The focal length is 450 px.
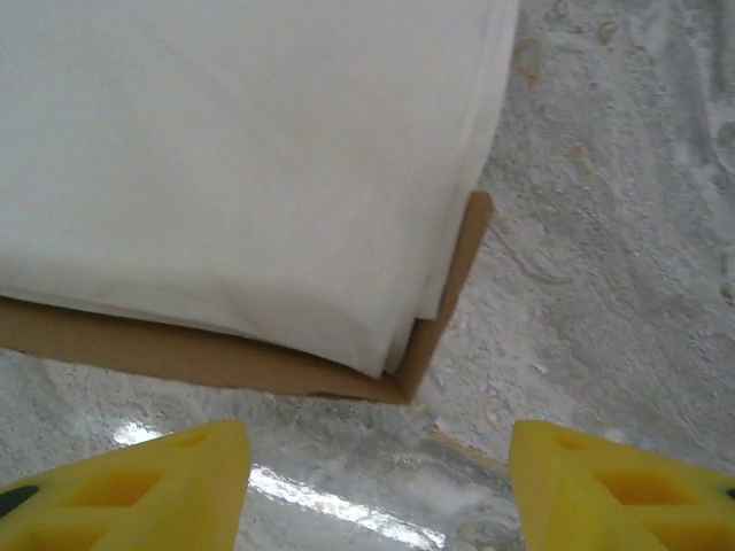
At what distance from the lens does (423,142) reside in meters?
0.123

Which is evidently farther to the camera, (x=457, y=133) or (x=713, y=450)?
(x=713, y=450)

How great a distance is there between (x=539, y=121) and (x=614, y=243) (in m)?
0.061

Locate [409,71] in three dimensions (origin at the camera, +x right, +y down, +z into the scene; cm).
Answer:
(1.0, -5.5, 12.1)

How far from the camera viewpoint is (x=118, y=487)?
7.1 centimetres

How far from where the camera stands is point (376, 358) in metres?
0.126

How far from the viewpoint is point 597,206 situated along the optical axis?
182mm

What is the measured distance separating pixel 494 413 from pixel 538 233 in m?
0.078

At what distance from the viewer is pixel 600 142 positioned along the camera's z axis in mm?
178

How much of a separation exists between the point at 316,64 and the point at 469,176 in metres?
0.051

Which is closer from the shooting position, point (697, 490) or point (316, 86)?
point (697, 490)

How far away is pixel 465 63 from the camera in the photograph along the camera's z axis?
0.127m

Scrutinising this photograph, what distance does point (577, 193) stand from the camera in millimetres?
180

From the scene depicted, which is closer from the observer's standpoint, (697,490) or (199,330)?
(697,490)

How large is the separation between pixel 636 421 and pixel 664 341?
0.128 ft

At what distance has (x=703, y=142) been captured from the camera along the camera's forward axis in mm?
185

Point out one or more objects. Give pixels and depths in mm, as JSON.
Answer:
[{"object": "cardboard tray", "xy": [448, 288], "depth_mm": 122}]

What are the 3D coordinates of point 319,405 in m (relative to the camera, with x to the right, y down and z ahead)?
(-0.021, 0.051, 0.178)
